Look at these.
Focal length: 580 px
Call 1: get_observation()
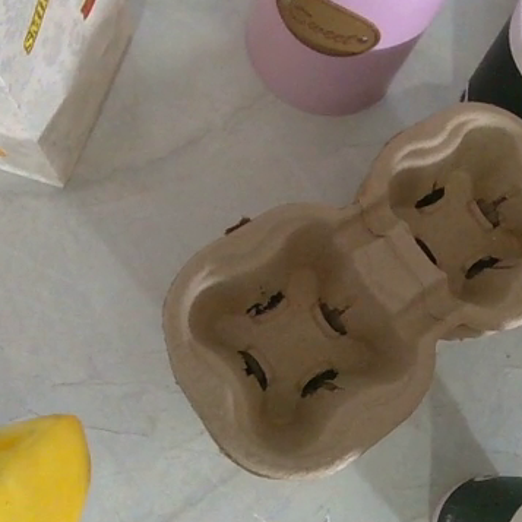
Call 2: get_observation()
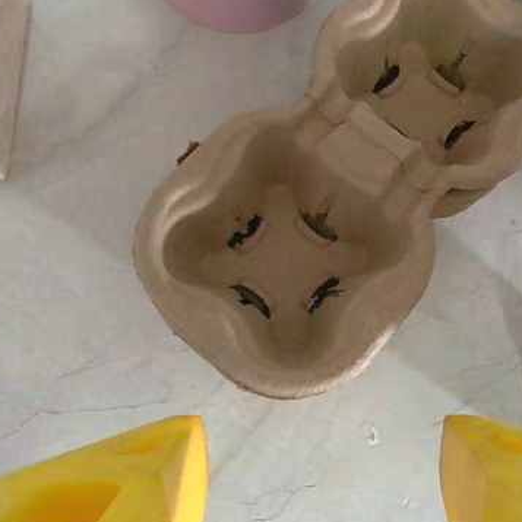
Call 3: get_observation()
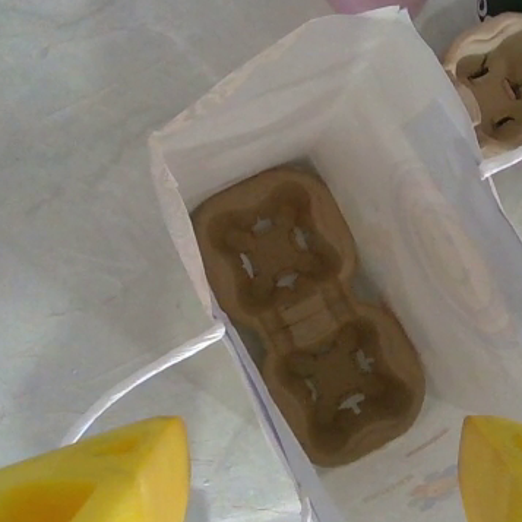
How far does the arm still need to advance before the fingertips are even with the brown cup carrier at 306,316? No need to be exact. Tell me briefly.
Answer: Approx. 28 cm.
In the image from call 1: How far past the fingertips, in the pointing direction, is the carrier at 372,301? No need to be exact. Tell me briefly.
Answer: Approximately 16 cm.
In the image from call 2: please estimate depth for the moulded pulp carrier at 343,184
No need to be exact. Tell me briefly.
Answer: It's about 24 cm away.
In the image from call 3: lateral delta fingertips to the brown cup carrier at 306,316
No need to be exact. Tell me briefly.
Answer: 1 cm to the left, approximately.
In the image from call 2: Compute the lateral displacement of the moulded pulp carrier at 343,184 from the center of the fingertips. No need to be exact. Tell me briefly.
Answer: Something like 1 cm to the right.
